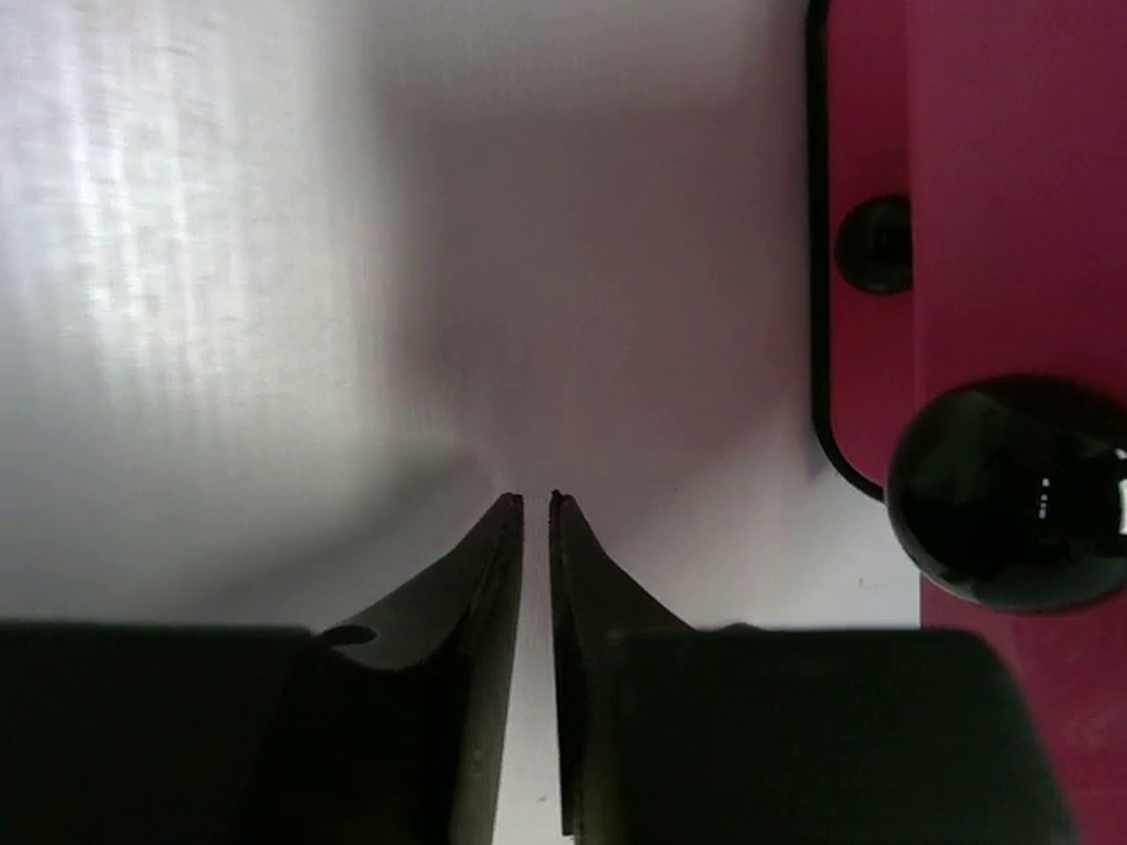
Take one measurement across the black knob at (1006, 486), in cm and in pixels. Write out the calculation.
Real span ≈ 2.8 cm
Opposite edges: (1006, 377), (1006, 608)
Apparent span = 608 − 377 = 231 px
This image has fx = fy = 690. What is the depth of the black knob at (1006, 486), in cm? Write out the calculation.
Depth = focal length × real span / apparent span = 690 × 2.8 / 231 = 8.4 cm
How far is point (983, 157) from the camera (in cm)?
8.0
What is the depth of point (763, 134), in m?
0.22
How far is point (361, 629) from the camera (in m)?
0.08
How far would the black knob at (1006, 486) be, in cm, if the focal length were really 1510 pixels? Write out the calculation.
Depth = focal length × real span / apparent span = 1510 × 2.8 / 231 = 18.3 cm
